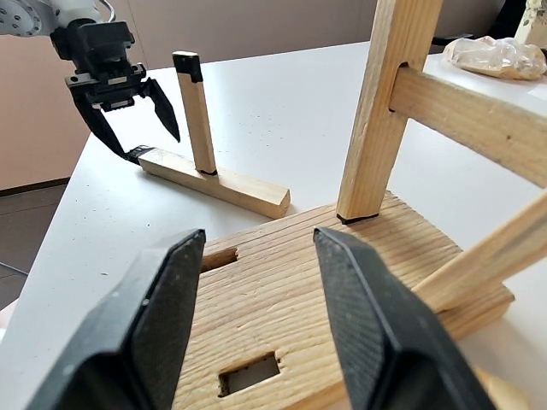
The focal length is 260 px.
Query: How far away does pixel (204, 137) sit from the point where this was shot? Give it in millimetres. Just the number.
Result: 276
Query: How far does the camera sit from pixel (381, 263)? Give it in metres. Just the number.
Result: 0.071
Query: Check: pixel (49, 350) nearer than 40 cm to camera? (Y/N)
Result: Y
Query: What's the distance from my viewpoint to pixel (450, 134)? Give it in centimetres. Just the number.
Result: 14.0
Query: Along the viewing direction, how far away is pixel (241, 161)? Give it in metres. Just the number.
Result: 0.351
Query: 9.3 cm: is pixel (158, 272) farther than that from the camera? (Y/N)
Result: N
